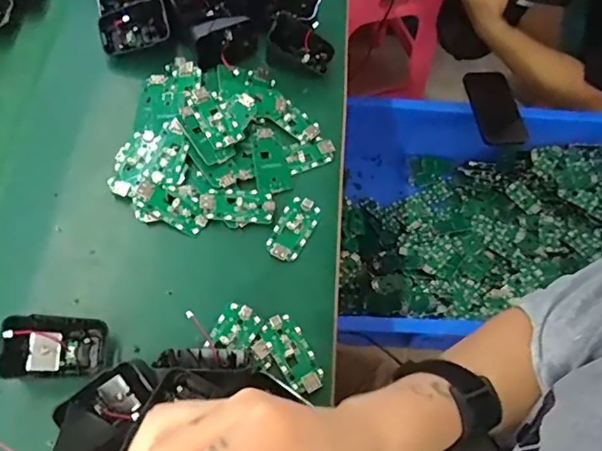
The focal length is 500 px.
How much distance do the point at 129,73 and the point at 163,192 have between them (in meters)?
0.14

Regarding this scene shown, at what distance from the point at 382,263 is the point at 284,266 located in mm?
428

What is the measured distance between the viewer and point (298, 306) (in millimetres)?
418

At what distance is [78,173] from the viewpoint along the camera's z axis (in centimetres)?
44.6

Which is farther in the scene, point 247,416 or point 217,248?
point 217,248

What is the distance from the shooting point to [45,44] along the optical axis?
0.51 m

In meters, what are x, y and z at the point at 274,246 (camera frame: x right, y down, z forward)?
(-0.023, 0.018, 0.438)

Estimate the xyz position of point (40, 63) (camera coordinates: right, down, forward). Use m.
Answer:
(-0.261, -0.163, 0.501)

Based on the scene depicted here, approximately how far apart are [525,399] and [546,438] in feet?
0.26

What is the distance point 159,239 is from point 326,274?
0.484ft

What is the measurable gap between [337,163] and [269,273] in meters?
0.13

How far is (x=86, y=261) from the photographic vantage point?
41.5 cm

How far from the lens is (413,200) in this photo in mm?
926

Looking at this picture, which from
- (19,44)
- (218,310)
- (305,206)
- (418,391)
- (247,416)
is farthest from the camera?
(19,44)

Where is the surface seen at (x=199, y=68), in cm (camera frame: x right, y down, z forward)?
(-9.9, -15.2, 48.6)

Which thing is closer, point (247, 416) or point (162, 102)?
point (247, 416)

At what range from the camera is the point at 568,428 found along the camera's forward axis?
26.4 cm

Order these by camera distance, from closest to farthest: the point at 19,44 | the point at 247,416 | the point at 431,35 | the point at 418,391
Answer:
1. the point at 247,416
2. the point at 418,391
3. the point at 19,44
4. the point at 431,35

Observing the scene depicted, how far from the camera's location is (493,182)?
0.93 m

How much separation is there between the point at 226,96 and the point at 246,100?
0.063 feet

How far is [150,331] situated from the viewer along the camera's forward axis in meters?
0.40

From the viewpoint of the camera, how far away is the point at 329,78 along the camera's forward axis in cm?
52.6

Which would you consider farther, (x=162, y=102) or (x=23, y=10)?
(x=23, y=10)
